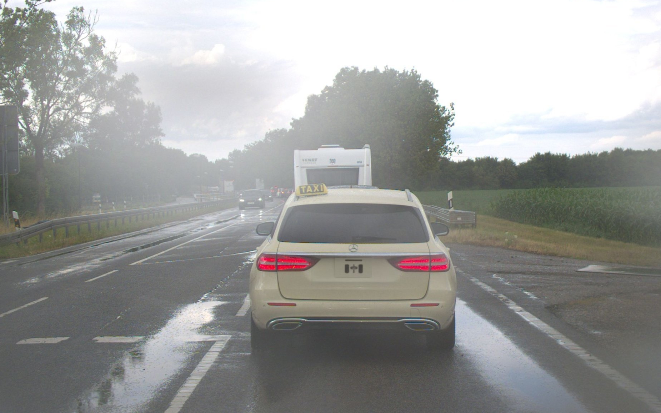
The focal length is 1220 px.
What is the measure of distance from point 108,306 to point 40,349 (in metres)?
4.20

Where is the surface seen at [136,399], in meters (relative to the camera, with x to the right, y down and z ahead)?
(-1.42, 1.40, 8.97)

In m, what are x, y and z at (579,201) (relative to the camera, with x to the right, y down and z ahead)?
(10.84, -0.20, 53.35)

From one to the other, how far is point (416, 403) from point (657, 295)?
32.4ft

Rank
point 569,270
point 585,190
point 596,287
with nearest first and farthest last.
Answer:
1. point 596,287
2. point 569,270
3. point 585,190

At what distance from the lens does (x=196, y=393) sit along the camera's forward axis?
9.22 meters

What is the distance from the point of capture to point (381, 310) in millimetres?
10025

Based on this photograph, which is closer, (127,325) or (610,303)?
(127,325)

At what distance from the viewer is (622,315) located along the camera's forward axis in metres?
14.8

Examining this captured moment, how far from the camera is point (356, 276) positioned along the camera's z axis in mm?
10100

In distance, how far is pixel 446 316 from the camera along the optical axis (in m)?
10.0

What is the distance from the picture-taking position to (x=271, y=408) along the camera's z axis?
9953mm

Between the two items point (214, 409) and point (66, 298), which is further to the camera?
point (66, 298)

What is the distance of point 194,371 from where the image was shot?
10.3 m

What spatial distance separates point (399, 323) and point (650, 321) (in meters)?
5.44

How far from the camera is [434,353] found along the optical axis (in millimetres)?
10412

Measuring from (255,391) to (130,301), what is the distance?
7418 millimetres

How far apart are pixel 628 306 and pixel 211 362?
716cm

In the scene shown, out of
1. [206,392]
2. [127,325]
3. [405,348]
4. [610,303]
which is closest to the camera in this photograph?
[206,392]

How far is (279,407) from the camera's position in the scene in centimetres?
1017

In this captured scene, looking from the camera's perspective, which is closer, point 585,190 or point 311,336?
point 311,336

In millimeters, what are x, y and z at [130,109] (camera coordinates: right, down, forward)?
(-10602, -5109, 64786)

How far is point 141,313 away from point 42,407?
6.07 meters
